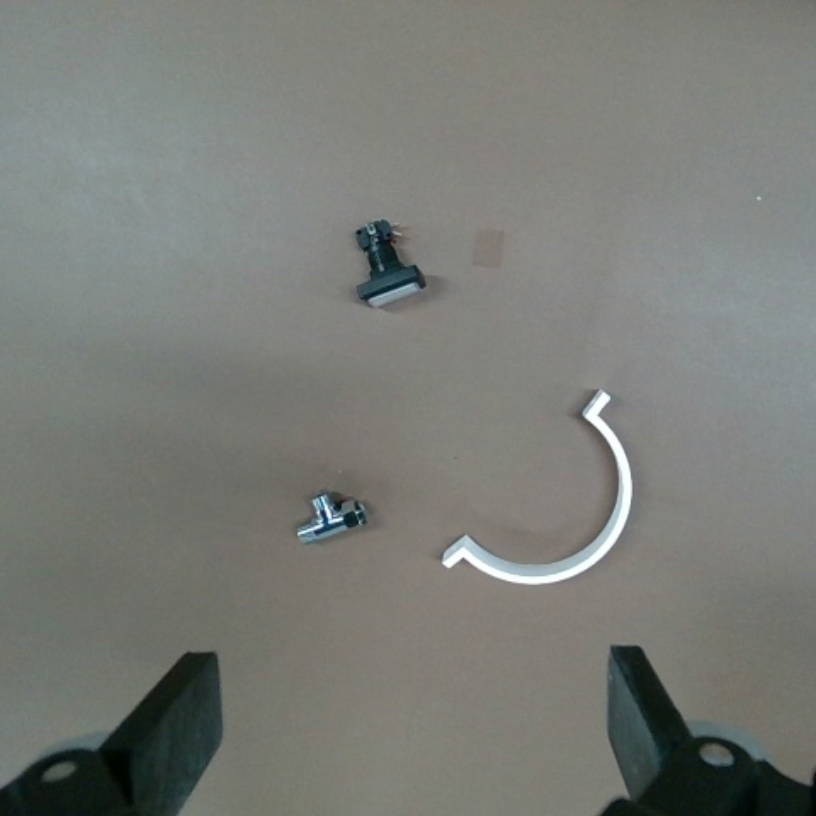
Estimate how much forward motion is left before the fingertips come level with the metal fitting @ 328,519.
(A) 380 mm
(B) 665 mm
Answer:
(A)
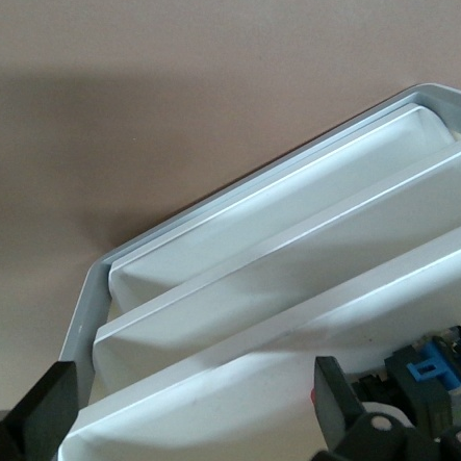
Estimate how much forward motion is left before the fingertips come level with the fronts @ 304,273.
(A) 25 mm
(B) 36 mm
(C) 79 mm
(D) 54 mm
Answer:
(C)
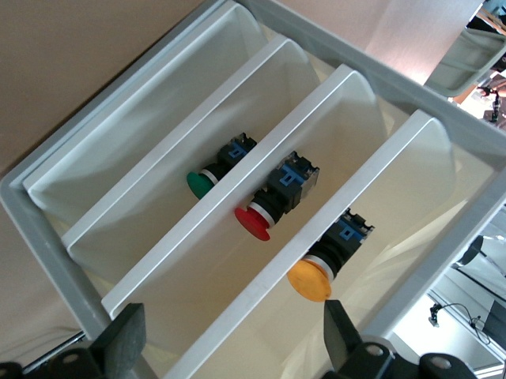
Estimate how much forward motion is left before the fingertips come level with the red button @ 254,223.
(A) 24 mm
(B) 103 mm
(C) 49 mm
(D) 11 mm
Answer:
(B)
